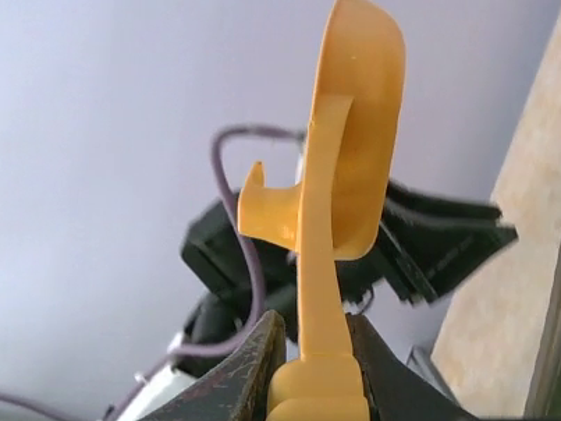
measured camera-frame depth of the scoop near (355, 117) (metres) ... 0.179
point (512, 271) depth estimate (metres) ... 0.663
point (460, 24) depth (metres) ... 0.799
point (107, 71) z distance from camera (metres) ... 0.800
